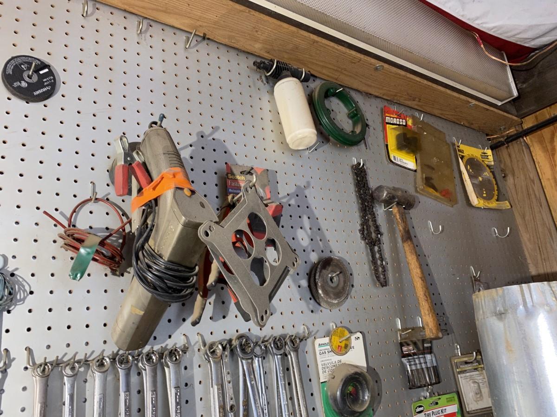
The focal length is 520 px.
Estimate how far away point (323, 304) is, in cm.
111.9
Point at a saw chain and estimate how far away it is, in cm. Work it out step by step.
Position in the image: (368, 222)
Edge pixels: (357, 163), (382, 286)
Size in the image = √((382 − 357)² + (286 − 163)²) = 126 px
True size ≈ 30.8 cm
Distance = focal length × true size / size in the image = 520 × 30.8 / 126 = 127.1 cm
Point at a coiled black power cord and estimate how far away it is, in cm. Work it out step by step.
Position in the image: (159, 268)
Edge pixels: (141, 216), (179, 301)
Size in the image = √((179 − 141)² + (301 − 216)²) = 93 px
True size ≈ 15.2 cm
Distance = focal length × true size / size in the image = 520 × 15.2 / 93 = 85.0 cm
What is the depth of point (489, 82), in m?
1.608
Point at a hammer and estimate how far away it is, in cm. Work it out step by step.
Position in the image: (411, 254)
Edge pixels: (391, 187), (435, 337)
Size in the image = √((435 − 391)² + (337 − 187)²) = 156 px
True size ≈ 38.9 cm
Distance = focal length × true size / size in the image = 520 × 38.9 / 156 = 129.7 cm
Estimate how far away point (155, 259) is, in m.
0.838
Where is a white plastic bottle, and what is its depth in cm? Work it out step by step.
Position in the image: (294, 113)
Edge pixels: (284, 78), (304, 148)
Size in the image = √((304 − 284)² + (148 − 78)²) = 73 px
True size ≈ 16.6 cm
Distance = focal length × true size / size in the image = 520 × 16.6 / 73 = 118.2 cm
